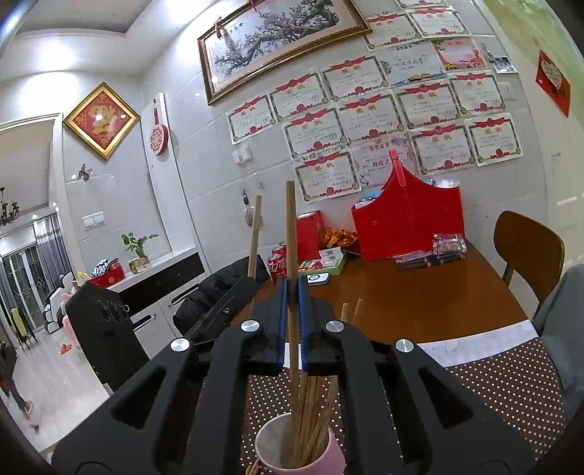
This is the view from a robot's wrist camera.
Not the pixel distance, the real one: how far is the certificates at (369, 110) from point (471, 185)?
[A] 207.1 cm
[B] 85.8 cm
[C] 133.3 cm
[D] 55.2 cm
Answer: D
Estimate the real-world distance between point (419, 259) and point (316, 208).
[A] 9.7 cm
[B] 30.5 cm
[C] 54.0 cm
[D] 17.2 cm
Answer: C
Does point (339, 236) fall at a range of less than 40 cm from the camera?
[A] Yes
[B] No
Answer: B
What depth would a depth sensor at the camera report for the certificates at (369, 110)?
[A] 38.9 cm
[B] 83.5 cm
Answer: B
Range to point (157, 266)?
[A] 56.6 cm
[B] 13.5 cm
[C] 27.6 cm
[D] 116.0 cm
Answer: D
What's the camera's distance to point (316, 208)?
[A] 219.0 cm
[B] 105.6 cm
Answer: B
Compute the depth of point (419, 259) in camera coordinates.
[A] 65.6 cm
[B] 33.6 cm
[C] 128.1 cm
Answer: A
Compute the depth of point (275, 244) in camera coordinates.
[A] 469.0 cm
[B] 237.5 cm
[C] 120.3 cm
Answer: C
